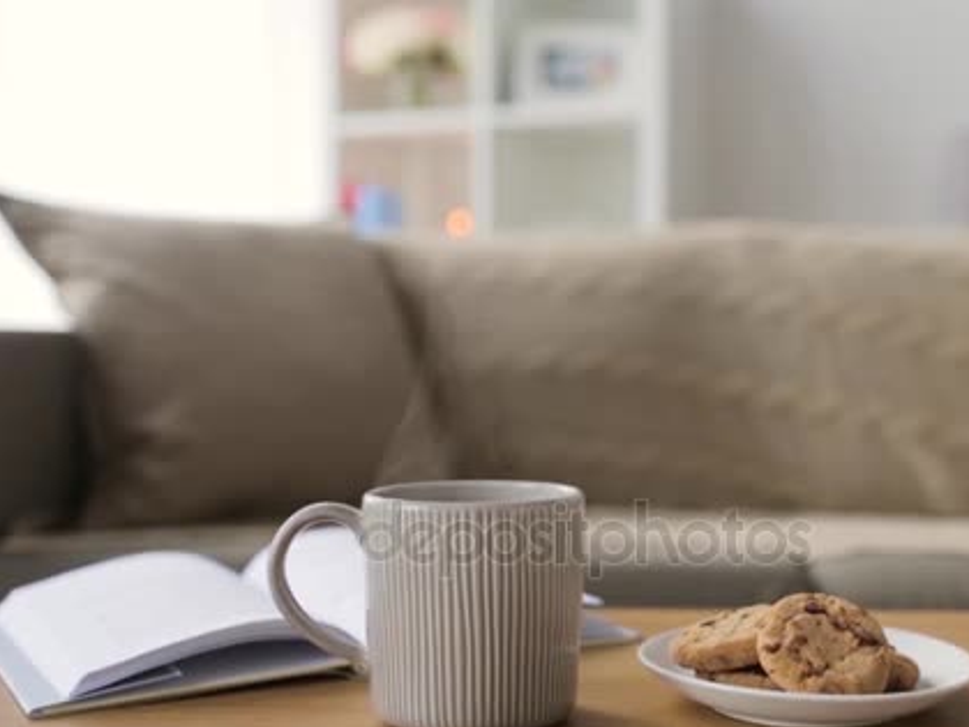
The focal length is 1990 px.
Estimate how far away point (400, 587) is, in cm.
88.6
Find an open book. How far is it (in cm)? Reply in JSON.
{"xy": [181, 626], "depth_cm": 99.8}
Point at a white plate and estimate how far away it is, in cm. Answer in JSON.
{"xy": [820, 705], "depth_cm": 88.1}
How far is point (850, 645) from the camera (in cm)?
91.0
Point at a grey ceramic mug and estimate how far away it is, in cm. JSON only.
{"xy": [460, 603], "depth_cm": 88.0}
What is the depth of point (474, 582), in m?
0.88
